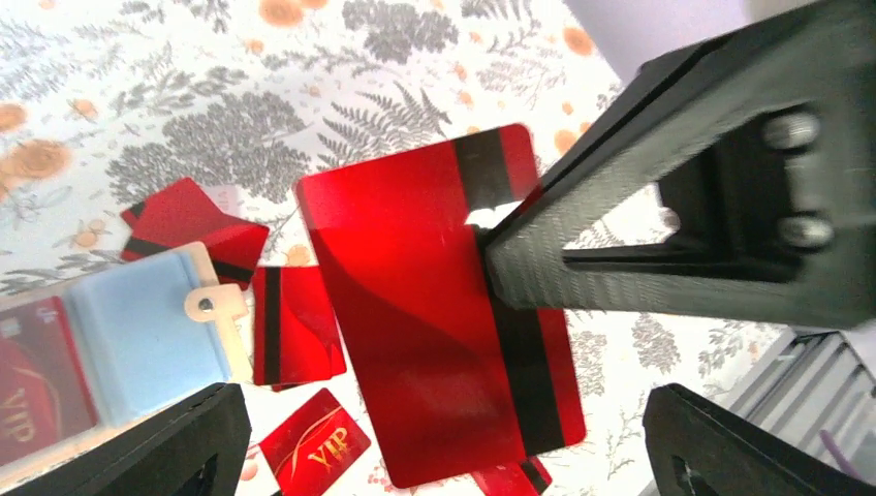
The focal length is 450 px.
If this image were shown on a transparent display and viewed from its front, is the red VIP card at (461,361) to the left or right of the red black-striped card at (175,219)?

right

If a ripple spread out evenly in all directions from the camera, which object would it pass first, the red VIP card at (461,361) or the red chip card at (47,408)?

the red VIP card

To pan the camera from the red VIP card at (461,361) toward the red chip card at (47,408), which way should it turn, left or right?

left

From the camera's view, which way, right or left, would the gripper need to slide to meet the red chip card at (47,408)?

left

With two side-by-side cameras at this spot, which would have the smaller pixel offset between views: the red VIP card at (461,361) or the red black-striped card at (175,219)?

the red black-striped card

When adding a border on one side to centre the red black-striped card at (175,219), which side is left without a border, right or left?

right

